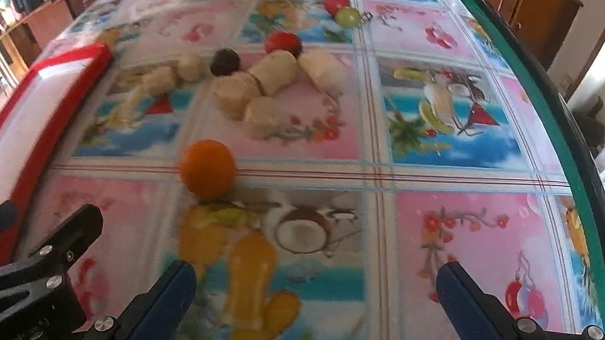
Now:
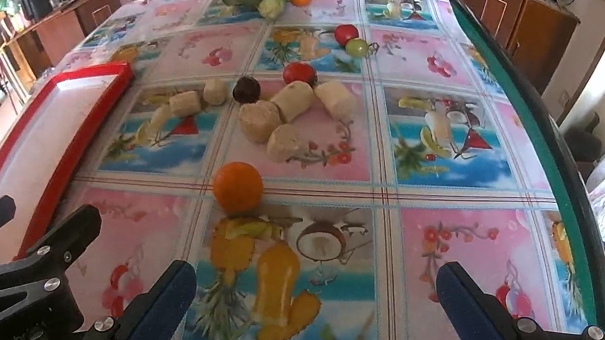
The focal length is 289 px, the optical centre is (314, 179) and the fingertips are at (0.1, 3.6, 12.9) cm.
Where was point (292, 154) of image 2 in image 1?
[272, 130]
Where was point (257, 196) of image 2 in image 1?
[229, 178]
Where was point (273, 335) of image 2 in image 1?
out of view
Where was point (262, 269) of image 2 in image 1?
[235, 263]
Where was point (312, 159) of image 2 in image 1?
[294, 135]
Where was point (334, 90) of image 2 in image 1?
[320, 60]
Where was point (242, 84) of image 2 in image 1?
[220, 58]
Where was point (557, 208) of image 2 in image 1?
[570, 193]
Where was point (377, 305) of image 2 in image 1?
[367, 306]
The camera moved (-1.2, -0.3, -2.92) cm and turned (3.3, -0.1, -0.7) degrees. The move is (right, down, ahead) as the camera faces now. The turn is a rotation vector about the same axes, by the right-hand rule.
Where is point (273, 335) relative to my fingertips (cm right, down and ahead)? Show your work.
Same point in image 1: out of view, so can't triangulate
Depth by eye ≈ 15.7 cm
Right of the camera ≈ -2.5 cm
Down from the camera ≈ 9.6 cm
From the fingertips = (right, down, depth) - fingertips = (-2.5, 9.6, 15.7) - (0.1, 3.6, 12.9) = (-2.6, 6.0, 2.8) cm
Between the fingers? no
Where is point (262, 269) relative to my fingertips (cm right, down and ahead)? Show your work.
Same point in image 1: (235, 263)
Lens distortion: too large to triangulate
Depth by eye ≈ 18.4 cm
Right of the camera ≈ -3.4 cm
Down from the camera ≈ 6.0 cm
From the fingertips = (right, down, depth) - fingertips = (-3.4, 6.0, 18.4) - (0.1, 3.6, 12.9) = (-3.5, 2.4, 5.5) cm
Between the fingers? no
